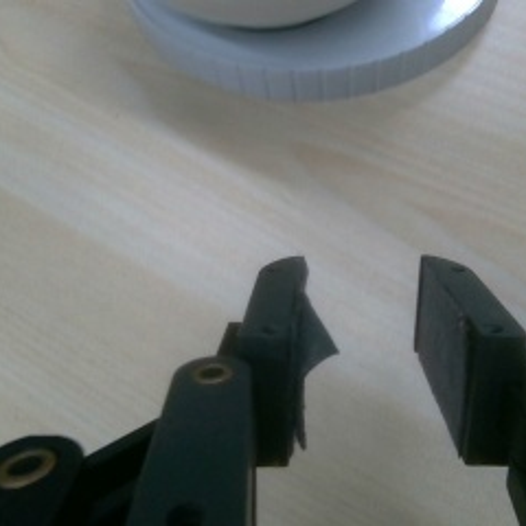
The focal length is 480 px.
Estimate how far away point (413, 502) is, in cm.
13.2
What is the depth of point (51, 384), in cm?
14.9
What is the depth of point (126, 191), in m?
0.172
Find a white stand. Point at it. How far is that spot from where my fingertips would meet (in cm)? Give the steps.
Where the fingertips would meet: pixel (354, 290), depth ~ 11.2 cm
White stand: pixel (314, 55), depth ~ 17.1 cm
Forward = object depth - fingertip depth = 17.1 - 11.2 = 5.9 cm
Right of the fingertips ~ -1.0 cm
Down from the fingertips ~ -8.1 cm
Distance = sqrt(forward**2 + right**2 + down**2) = sqrt(5.9**2 + (-1.0)**2 + (-8.1)**2) = 10.1 cm
